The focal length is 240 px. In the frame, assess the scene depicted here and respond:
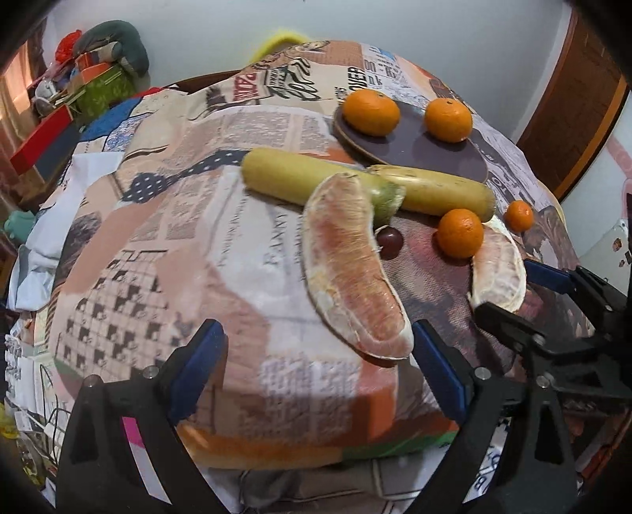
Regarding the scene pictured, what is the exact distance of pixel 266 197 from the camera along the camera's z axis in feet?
0.56

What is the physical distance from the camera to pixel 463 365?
7.0cm

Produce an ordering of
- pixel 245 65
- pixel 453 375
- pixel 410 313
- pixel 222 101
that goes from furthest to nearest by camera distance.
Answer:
pixel 245 65 → pixel 222 101 → pixel 410 313 → pixel 453 375

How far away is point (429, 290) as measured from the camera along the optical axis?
14.4 centimetres

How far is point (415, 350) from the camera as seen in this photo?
0.337 ft

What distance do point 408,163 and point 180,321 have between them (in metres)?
0.24

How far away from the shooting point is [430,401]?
108mm

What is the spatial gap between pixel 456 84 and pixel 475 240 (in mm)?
1883

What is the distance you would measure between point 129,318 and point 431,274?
201mm

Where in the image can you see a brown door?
[572,99]

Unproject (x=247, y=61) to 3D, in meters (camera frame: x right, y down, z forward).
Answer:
(-0.409, -1.138, 1.051)

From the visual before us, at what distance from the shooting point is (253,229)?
155mm

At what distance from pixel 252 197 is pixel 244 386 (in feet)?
0.41

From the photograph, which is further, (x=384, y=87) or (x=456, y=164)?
(x=384, y=87)

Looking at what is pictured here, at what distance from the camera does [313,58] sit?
436 mm

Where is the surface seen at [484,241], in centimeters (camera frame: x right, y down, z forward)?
(13.4, -1.1, 16.1)

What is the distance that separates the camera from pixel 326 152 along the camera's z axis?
0.21 meters

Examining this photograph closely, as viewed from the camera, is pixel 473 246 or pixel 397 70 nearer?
pixel 473 246
